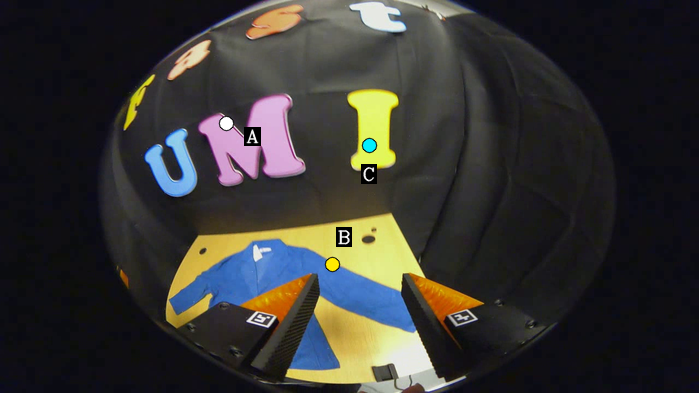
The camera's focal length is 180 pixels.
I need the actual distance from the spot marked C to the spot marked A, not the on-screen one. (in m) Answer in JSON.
{"result_m": 0.489}
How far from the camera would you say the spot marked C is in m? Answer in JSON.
{"result_m": 0.542}
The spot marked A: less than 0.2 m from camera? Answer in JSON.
{"result": false}
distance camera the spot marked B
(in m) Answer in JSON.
{"result_m": 0.555}
